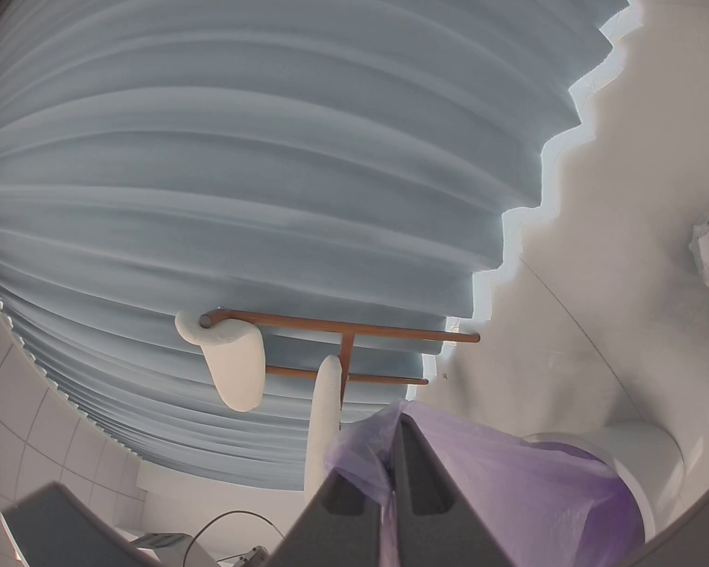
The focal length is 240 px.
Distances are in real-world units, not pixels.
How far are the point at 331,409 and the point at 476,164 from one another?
54.3cm

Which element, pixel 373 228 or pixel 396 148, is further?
pixel 373 228

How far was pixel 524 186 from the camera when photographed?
42.7 centimetres

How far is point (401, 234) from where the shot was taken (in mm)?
504

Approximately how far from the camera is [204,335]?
1.372 feet

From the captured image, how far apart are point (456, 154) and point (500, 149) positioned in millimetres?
128

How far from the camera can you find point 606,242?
0.30m

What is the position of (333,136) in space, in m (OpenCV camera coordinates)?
(-0.047, -0.288, 0.440)

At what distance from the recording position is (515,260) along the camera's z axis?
542 mm

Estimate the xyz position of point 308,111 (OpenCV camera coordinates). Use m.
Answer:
(-0.085, -0.293, 0.368)

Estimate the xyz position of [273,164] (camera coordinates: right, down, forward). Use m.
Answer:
(-0.173, -0.248, 0.477)

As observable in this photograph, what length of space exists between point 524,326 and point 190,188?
0.80 m

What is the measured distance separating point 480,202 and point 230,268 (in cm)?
63.0

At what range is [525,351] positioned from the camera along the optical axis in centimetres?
46.0

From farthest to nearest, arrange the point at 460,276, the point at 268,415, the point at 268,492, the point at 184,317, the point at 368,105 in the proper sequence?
the point at 268,492
the point at 268,415
the point at 460,276
the point at 184,317
the point at 368,105

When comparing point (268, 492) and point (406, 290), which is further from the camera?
point (268, 492)

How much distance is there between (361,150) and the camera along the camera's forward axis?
1.551 feet

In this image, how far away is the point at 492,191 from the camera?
0.47 meters

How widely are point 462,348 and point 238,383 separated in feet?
2.30

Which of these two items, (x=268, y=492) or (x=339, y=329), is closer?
(x=339, y=329)

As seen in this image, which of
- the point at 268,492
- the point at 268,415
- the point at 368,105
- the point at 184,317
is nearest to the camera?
the point at 368,105

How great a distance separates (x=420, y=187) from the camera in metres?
0.53

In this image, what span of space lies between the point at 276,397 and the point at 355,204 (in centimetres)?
82.9
